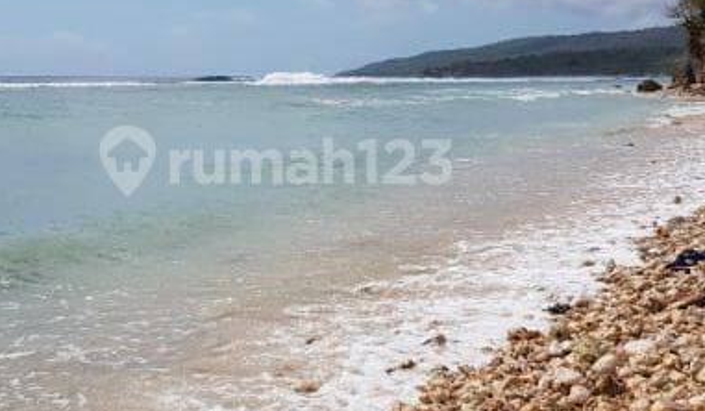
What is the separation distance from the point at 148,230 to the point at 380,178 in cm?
667

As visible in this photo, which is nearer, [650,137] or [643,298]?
[643,298]

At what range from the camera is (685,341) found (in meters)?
6.07

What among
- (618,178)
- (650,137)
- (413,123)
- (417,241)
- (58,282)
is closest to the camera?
(58,282)

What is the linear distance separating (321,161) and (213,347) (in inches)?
552

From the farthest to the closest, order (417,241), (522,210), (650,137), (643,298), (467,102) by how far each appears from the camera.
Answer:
(467,102) > (650,137) > (522,210) > (417,241) > (643,298)

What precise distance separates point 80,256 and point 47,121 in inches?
1105

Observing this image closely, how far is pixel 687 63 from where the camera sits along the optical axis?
59106mm

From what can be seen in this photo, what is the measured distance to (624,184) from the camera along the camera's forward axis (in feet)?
53.3

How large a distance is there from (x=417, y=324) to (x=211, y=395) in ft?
7.22

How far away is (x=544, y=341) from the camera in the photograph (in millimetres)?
6929

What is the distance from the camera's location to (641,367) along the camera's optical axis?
5667 millimetres

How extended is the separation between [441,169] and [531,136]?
986cm

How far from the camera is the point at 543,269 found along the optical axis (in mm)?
9666

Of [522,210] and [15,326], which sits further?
[522,210]

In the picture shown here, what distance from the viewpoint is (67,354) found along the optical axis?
704 cm

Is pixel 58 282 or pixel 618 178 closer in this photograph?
pixel 58 282

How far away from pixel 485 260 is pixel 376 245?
63.0 inches

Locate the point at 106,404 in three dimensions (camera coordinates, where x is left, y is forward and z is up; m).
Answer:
(1.69, 6.00, -1.36)

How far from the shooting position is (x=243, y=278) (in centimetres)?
956

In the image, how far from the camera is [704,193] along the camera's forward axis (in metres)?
14.2

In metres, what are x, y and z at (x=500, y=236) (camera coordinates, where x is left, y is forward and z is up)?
(-1.90, 11.71, -0.39)

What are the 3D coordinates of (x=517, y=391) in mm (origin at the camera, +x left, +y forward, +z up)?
(-1028, 5753, -1169)
